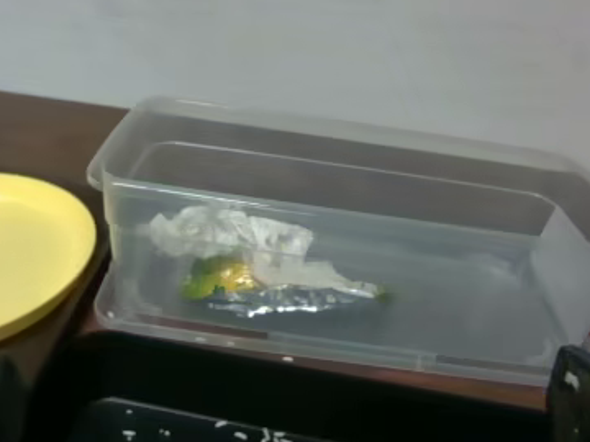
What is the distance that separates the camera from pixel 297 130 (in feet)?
1.282

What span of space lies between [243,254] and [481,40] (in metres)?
0.384

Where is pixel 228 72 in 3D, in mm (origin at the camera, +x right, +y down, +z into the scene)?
(-73, -163, 577)

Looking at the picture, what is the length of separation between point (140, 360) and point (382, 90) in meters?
0.416

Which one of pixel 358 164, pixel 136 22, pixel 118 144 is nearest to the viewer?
pixel 118 144

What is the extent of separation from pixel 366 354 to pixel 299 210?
0.104 m

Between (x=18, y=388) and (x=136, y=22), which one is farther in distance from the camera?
(x=136, y=22)

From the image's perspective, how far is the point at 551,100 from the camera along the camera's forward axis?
58.0cm

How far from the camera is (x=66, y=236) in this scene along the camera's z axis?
37.5cm

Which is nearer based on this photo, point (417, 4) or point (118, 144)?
point (118, 144)

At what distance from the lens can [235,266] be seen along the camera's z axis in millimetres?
320

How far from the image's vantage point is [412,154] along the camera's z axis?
0.399m

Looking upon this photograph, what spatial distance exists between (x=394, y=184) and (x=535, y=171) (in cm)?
10.2

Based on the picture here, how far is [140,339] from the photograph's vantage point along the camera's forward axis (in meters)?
0.270

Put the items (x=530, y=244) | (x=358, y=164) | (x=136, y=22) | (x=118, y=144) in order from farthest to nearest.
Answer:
1. (x=136, y=22)
2. (x=358, y=164)
3. (x=530, y=244)
4. (x=118, y=144)

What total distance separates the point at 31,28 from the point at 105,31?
3.26 inches

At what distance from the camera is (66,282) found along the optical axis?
328 millimetres

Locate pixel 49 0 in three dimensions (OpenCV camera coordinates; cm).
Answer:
(-26.0, -23.4, 54.4)

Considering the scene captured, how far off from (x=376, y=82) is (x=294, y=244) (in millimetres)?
327

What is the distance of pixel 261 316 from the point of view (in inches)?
13.15

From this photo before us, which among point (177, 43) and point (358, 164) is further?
point (177, 43)

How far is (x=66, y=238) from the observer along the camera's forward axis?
0.375 metres

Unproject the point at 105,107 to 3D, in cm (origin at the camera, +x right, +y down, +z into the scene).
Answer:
(-22.0, -13.2, 60.4)
